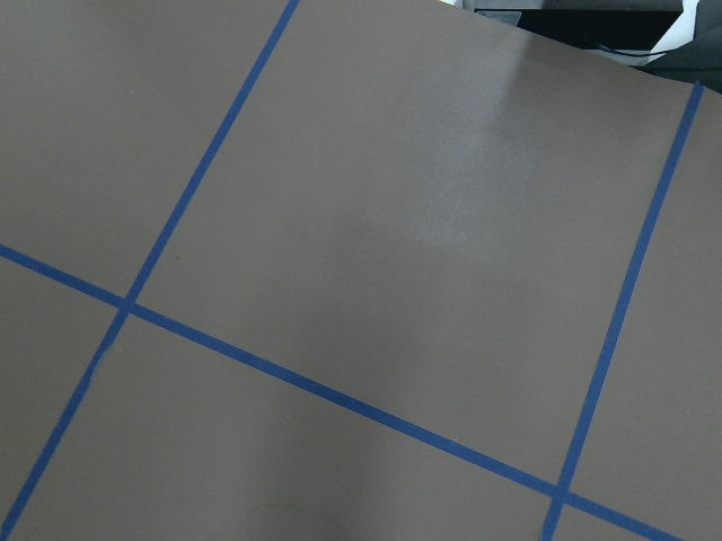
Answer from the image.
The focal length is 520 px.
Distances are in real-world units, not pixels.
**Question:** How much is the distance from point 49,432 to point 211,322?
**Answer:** 16.2 cm.

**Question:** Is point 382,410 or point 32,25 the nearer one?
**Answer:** Point 382,410.

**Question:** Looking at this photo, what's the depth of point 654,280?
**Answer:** 46.1 cm.

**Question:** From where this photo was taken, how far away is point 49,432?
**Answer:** 44.0 cm.

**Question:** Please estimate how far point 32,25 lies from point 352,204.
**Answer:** 38.2 cm.

